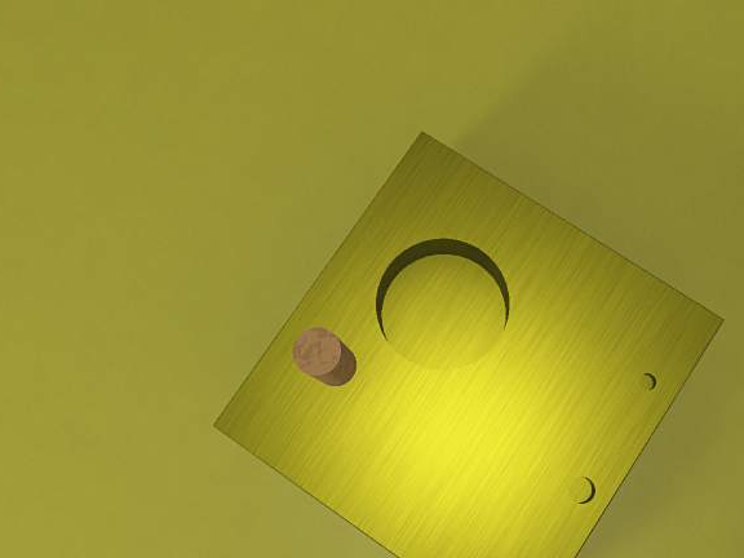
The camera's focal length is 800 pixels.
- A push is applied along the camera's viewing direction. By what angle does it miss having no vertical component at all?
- approximately 76 deg
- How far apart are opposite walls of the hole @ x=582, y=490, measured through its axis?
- approximately 1 centimeter
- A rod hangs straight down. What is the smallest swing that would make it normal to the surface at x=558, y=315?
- approximately 0 deg
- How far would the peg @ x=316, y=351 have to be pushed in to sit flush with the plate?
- approximately 4 centimeters
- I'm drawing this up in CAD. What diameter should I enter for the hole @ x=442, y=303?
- approximately 5 centimeters
